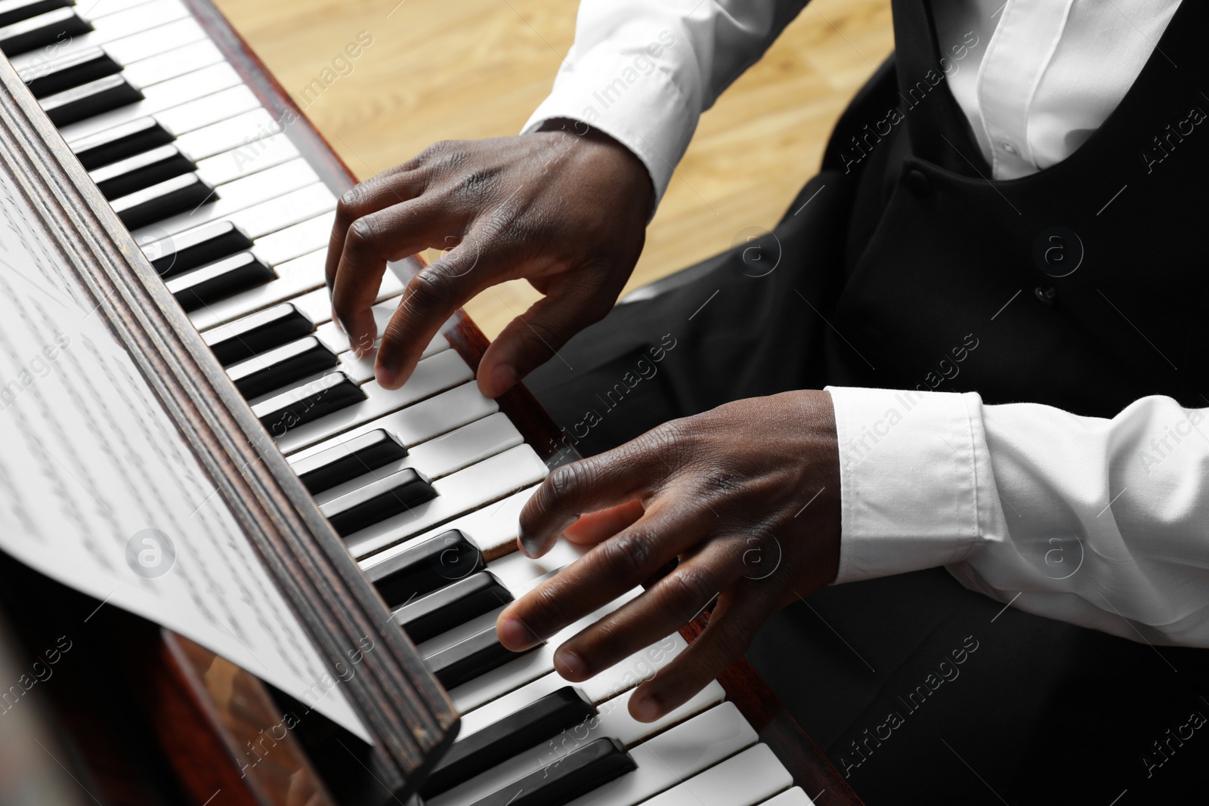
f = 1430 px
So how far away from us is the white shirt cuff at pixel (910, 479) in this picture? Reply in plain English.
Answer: The white shirt cuff at pixel (910, 479) has a depth from the camera of 80.4 cm.
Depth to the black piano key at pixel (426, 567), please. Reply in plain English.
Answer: From where the picture was taken, the black piano key at pixel (426, 567) is about 79.0 cm away.
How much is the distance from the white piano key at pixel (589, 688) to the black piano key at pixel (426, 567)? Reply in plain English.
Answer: Measured in 3D, the distance from the white piano key at pixel (589, 688) to the black piano key at pixel (426, 567) is 11.2 cm.
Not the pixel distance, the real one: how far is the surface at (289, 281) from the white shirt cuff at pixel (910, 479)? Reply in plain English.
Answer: The surface at (289, 281) and the white shirt cuff at pixel (910, 479) are 41.4 cm apart.
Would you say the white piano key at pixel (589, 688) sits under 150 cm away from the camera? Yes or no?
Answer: yes
